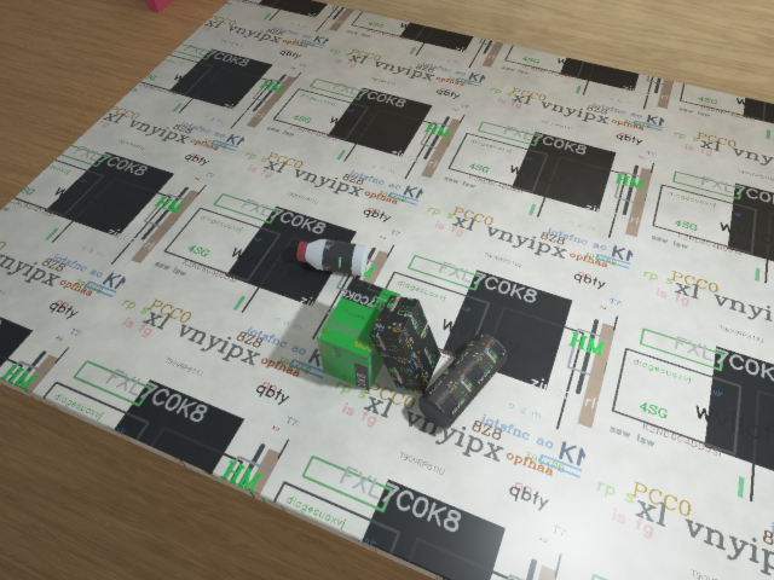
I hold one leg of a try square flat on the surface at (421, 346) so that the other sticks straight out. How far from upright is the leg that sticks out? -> 71 degrees
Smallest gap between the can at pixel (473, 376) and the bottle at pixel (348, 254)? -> 0.199 m
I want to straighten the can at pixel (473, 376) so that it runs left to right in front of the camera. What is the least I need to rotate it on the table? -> 49 degrees
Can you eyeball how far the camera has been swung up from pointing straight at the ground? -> 36 degrees
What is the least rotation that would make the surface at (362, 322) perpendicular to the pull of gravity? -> 0 degrees
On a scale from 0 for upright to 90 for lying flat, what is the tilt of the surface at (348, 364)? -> 0 degrees
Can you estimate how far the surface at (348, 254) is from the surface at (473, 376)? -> 0.268 m
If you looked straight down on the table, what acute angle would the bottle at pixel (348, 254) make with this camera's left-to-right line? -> 11 degrees
